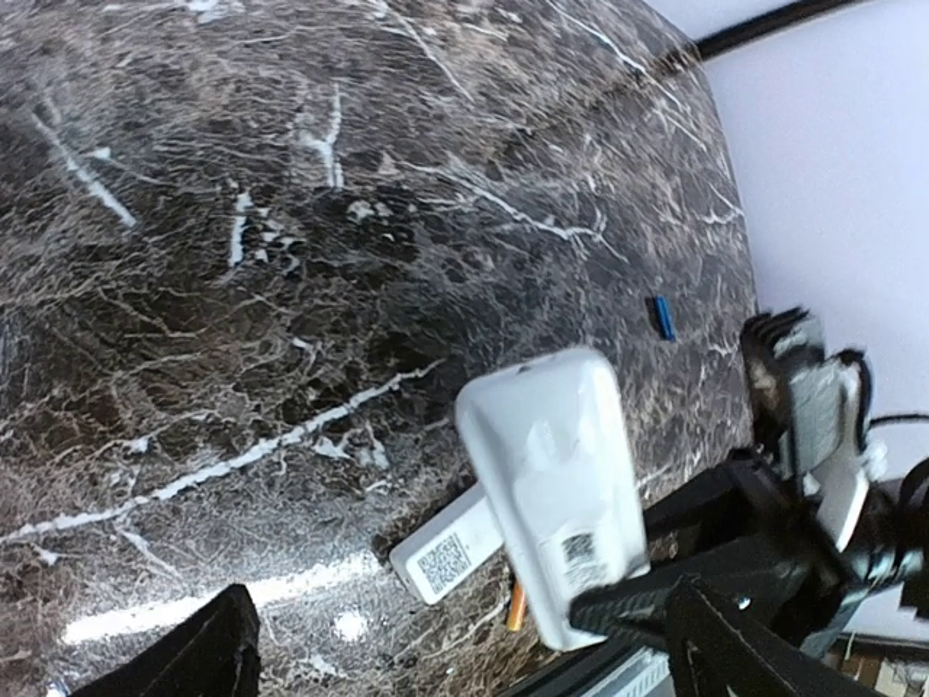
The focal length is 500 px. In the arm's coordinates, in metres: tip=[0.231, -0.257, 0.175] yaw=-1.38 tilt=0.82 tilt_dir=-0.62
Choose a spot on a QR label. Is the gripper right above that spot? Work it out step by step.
QR label: pixel (446, 559)
Going straight down, the gripper lands at: (253, 496)
Error right in the image: about 0.098 m
Error up in the image: about -0.041 m
Image right, in the arm's axes = (cos(yaw), sin(yaw)) = (cos(-1.38), sin(-1.38)) = (0.190, -0.982)
Image up, in the arm's axes = (-sin(yaw), cos(yaw)) = (0.982, 0.190)
Move = error right * image right + error up * image up = 0.098 * (0.190, -0.982) + (-0.041) * (0.982, 0.190) = (-0.022, -0.104) m
Goal = tip + move = (0.231, -0.257) + (-0.022, -0.104) = (0.209, -0.361) m
Distance to move = sqrt((-0.022)^2 + (-0.104)^2) = 0.106 m
Lined up (within 0.02 m)? 0.106 >= 0.02, so no
